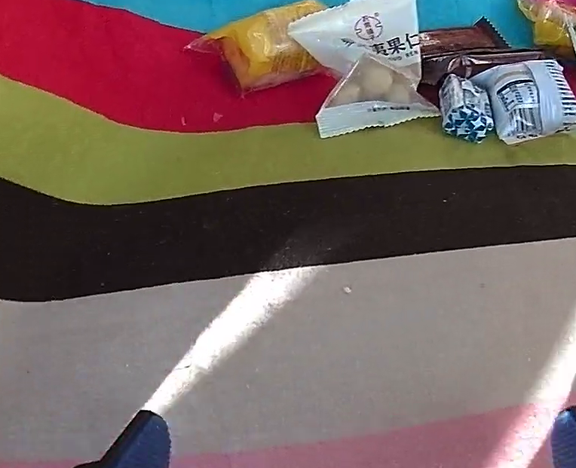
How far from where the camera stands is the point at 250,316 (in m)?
0.146

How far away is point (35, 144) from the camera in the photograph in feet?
0.549

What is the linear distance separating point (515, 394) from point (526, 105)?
0.140 meters

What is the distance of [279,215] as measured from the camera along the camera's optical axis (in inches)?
6.93

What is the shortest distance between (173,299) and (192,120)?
0.100 meters

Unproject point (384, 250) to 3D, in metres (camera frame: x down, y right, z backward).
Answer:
(0.006, 0.033, -0.160)

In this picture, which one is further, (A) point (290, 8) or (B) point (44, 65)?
(A) point (290, 8)

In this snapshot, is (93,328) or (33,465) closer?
(33,465)

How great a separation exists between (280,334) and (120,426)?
58 millimetres

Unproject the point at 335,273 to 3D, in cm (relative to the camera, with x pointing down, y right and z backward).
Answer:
(1.3, 1.6, -15.5)

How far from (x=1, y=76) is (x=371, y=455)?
19.2 cm

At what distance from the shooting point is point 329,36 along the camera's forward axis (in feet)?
0.658

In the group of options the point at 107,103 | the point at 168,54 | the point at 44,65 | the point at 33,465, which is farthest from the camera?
the point at 168,54

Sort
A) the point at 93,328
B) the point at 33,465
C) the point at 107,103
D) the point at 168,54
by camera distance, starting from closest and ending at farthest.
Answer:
the point at 33,465
the point at 93,328
the point at 107,103
the point at 168,54

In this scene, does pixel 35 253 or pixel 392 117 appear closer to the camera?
pixel 35 253

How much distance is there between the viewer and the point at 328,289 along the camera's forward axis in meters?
0.151

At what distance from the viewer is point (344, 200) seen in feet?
0.586

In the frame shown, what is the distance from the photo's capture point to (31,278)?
159mm

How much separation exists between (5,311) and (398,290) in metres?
0.144

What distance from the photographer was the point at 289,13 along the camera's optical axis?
0.684ft

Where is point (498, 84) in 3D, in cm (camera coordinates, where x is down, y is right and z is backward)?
(-7.6, 10.0, -20.3)

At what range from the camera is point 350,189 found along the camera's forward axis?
0.600 feet

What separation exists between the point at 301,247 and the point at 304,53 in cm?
10.1
